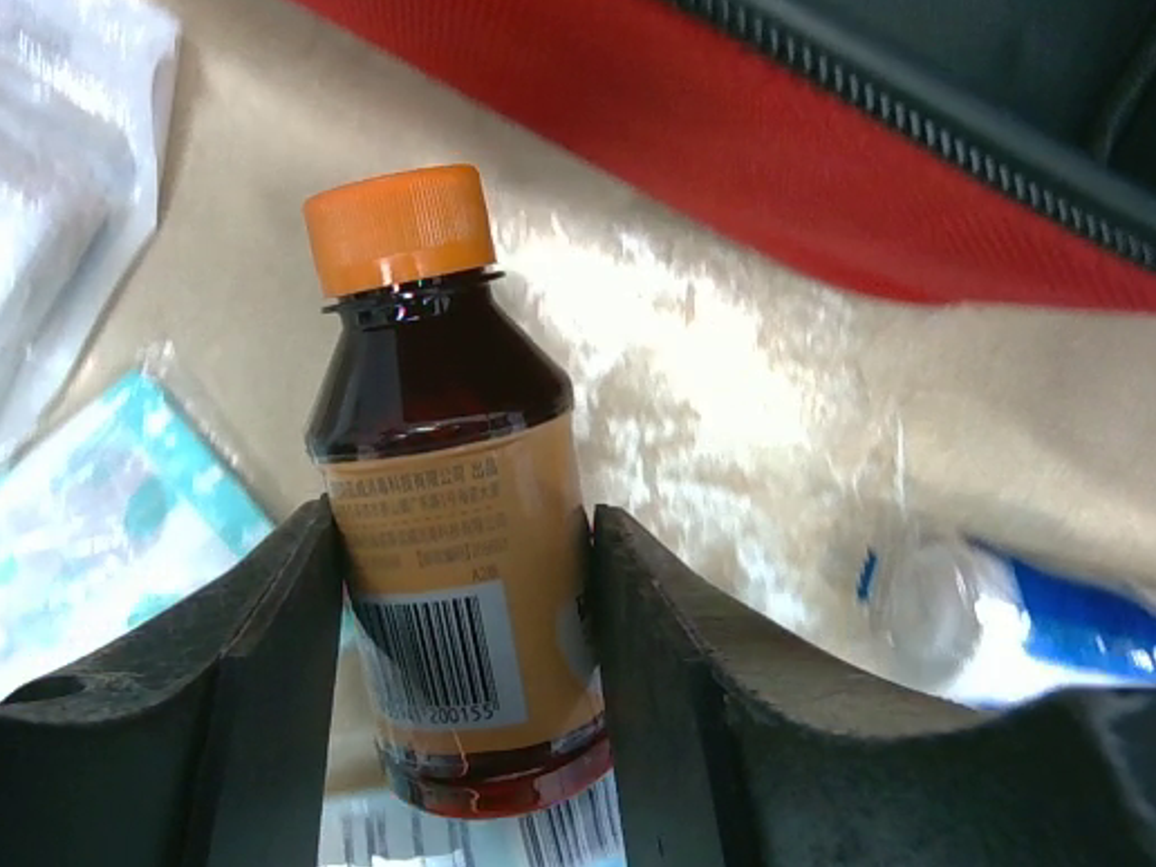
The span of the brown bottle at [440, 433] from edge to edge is 3.6 centimetres.
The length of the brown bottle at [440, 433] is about 9.3 centimetres.
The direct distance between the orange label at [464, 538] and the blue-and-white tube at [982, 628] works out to 10.2 centimetres.
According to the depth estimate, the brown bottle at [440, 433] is 11.9 centimetres from the camera.
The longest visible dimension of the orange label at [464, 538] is 4.4 centimetres.
